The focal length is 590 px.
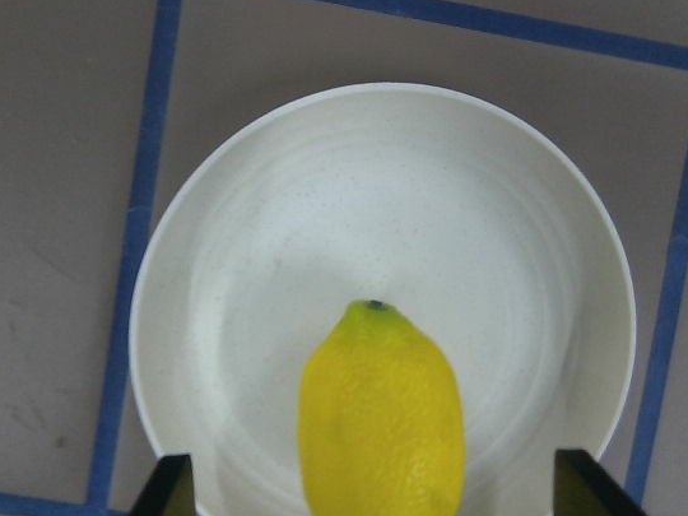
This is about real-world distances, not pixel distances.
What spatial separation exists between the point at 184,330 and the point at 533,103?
174 mm

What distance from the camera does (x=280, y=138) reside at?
0.230 m

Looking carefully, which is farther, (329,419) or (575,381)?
(575,381)

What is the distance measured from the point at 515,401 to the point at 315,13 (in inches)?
7.31

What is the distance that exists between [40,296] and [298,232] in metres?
0.112

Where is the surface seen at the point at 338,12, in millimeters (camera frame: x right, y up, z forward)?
(-2, 102, 244)

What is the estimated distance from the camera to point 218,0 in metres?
0.240

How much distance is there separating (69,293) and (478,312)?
0.570 ft

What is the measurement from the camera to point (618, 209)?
260 millimetres

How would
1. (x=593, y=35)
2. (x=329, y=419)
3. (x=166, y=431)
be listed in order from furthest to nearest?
1. (x=593, y=35)
2. (x=166, y=431)
3. (x=329, y=419)

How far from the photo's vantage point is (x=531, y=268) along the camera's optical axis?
0.254 m

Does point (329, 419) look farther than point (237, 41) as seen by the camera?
No

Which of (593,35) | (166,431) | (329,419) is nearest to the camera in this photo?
(329,419)

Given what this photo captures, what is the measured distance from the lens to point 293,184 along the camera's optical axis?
0.244m

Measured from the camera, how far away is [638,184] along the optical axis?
25.9 centimetres

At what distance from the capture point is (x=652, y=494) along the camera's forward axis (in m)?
0.272

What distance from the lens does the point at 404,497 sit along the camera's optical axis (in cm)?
19.1

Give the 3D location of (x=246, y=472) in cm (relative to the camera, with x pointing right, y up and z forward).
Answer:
(-4.1, -9.0, 24.9)

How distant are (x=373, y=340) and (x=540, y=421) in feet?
0.332

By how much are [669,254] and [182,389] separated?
21.6 centimetres

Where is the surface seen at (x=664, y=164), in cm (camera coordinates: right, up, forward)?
(13.8, 4.0, 25.9)

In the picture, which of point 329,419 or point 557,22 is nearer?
point 329,419

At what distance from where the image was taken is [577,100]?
0.254m
